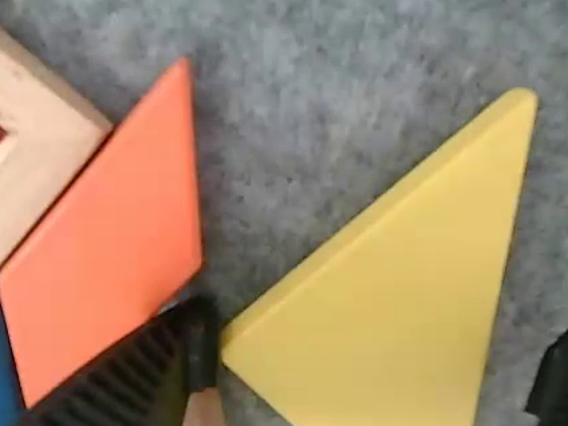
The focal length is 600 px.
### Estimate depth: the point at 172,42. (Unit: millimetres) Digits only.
99

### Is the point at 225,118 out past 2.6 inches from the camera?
yes

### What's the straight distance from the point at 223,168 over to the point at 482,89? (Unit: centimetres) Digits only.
4.6

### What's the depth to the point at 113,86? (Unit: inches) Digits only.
3.9

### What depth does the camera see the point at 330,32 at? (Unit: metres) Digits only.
0.100

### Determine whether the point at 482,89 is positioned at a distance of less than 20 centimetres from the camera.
yes

